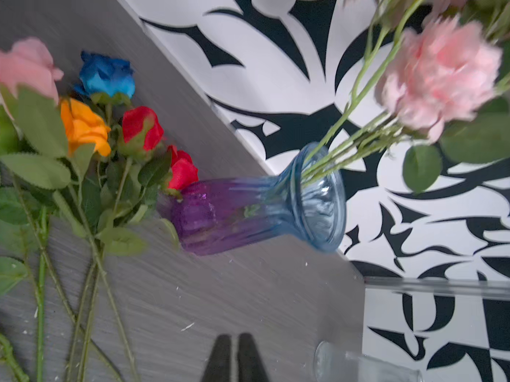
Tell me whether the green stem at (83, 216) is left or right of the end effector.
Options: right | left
left
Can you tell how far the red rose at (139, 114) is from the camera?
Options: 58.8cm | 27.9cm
27.9cm
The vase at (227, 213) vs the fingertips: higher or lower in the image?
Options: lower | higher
higher
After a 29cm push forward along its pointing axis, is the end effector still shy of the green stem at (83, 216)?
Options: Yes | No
No
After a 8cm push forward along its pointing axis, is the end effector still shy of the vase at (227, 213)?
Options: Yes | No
Yes
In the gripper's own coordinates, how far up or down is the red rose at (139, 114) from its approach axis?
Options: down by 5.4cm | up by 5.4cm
up by 5.4cm
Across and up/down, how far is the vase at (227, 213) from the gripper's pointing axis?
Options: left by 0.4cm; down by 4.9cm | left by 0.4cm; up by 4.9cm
left by 0.4cm; down by 4.9cm
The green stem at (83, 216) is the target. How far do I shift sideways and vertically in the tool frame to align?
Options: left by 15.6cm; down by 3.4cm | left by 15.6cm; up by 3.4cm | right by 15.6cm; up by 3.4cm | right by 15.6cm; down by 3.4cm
left by 15.6cm; down by 3.4cm
